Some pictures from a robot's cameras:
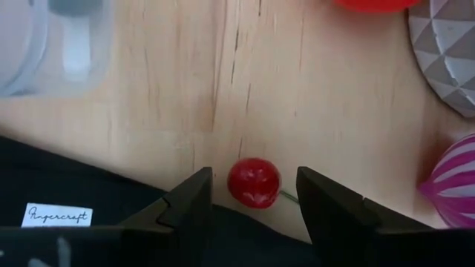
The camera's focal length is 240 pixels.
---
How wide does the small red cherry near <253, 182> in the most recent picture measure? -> 2.4 centimeters.
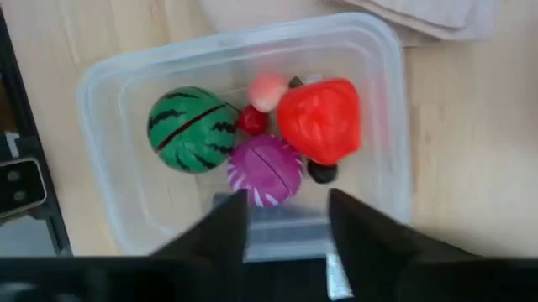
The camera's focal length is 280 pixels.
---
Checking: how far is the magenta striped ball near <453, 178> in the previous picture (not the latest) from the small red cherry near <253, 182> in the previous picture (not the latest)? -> 8.7 centimeters.
